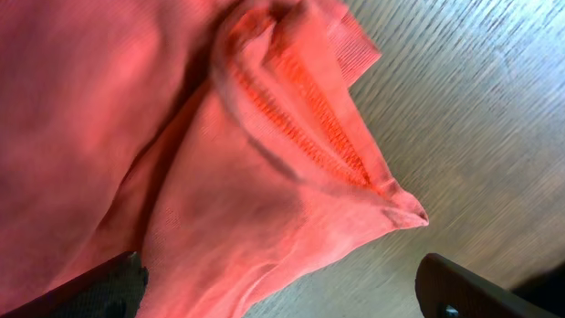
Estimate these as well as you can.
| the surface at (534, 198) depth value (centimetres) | 16 |
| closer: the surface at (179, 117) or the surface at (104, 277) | surface at (104, 277) |
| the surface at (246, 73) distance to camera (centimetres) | 7 |
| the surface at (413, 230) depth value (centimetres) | 16 |
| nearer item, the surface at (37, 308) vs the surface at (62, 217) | surface at (37, 308) |
